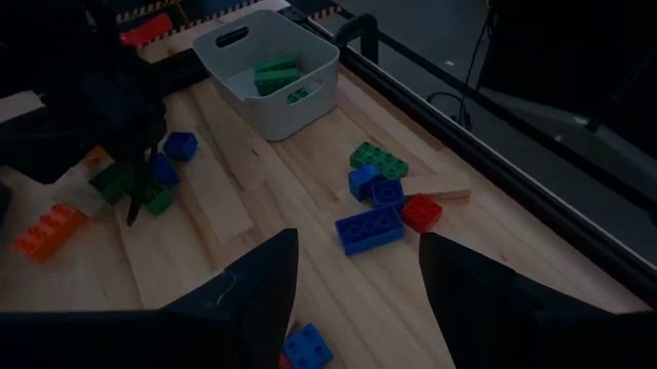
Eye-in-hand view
- Nudging the orange block located at (48,234) sideways with fingers on its right side in the camera's view: away from the gripper or toward the gripper?
- Away from the gripper
- For a person facing the camera, which one is on their right, the orange block located at (48,234) or the blue brick located at (373,229)?
- The orange block
